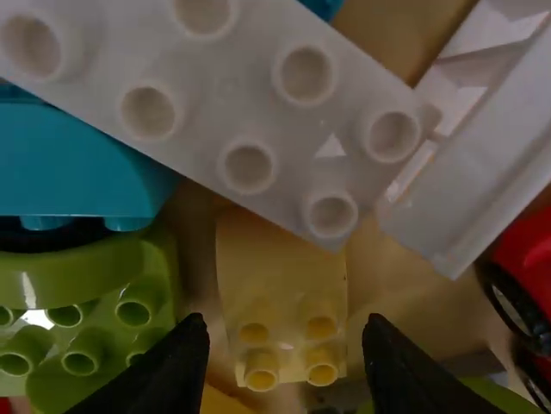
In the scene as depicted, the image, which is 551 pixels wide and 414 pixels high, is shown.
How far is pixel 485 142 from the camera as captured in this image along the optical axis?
1.94 inches

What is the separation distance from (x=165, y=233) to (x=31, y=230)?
27 mm

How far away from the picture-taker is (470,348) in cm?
12.1

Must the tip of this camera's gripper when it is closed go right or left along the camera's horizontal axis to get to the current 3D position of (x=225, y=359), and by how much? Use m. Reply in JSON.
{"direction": "left", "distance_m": 0.021}

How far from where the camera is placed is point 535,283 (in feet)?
0.273

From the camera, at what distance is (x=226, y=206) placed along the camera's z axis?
0.092m

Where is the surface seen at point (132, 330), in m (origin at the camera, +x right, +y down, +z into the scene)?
(-0.039, 0.031, 0.085)

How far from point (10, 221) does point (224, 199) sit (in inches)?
1.83

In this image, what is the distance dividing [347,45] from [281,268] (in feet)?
0.161

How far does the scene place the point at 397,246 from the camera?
0.102 metres

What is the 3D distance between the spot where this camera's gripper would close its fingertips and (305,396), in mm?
50

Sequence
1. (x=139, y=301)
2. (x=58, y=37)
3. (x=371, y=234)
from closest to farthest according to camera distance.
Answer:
(x=58, y=37) < (x=139, y=301) < (x=371, y=234)

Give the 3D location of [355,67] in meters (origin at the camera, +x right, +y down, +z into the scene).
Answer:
(0.011, -0.022, 0.051)

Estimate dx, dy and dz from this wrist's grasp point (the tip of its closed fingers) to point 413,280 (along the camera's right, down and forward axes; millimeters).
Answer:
(42, -12, 13)

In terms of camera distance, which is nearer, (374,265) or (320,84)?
(320,84)

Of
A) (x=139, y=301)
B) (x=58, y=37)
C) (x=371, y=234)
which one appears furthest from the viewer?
(x=371, y=234)

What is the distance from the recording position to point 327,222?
61 mm

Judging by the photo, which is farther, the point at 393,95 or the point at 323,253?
the point at 323,253

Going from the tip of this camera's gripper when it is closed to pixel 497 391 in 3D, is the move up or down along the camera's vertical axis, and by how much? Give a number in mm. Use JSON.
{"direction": "down", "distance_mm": 24}

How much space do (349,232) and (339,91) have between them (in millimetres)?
24

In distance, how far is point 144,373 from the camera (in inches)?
2.41

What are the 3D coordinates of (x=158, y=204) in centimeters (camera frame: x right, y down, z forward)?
(-2.3, -0.1, 6.3)

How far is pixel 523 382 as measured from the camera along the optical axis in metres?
0.128

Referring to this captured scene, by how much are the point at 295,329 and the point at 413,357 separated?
1.09 inches

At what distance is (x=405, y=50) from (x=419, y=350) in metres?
0.068

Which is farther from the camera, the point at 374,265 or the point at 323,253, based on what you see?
the point at 374,265

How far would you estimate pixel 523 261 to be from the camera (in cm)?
8.5
